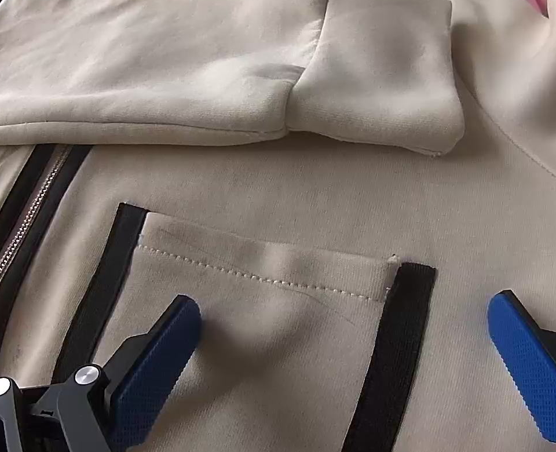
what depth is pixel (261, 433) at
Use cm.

9.6 centimeters

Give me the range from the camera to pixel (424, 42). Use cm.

13.6 centimeters

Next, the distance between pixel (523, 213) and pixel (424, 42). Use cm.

8.8 centimeters

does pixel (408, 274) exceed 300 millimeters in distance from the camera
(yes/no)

No

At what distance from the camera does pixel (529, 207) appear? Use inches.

4.5 inches

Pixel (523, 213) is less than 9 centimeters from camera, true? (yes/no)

No

